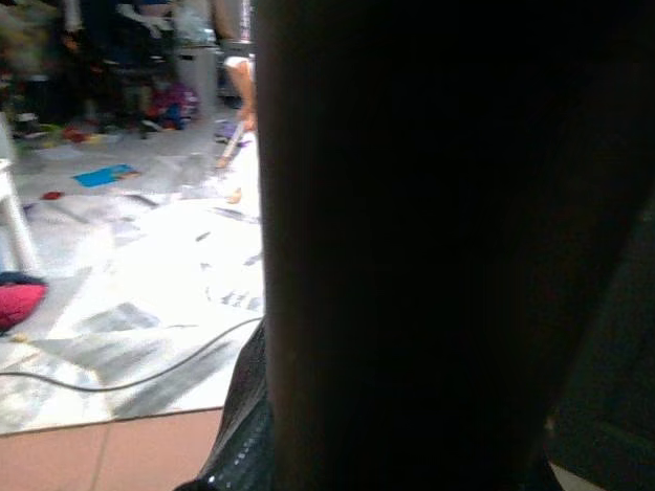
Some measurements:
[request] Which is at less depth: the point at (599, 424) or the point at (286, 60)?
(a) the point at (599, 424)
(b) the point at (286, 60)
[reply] b
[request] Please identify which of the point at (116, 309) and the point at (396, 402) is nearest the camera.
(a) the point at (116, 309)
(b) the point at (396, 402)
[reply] b
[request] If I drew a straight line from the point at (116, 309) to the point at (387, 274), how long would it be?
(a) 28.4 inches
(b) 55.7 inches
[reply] b
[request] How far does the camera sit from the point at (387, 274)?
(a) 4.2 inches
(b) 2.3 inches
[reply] b
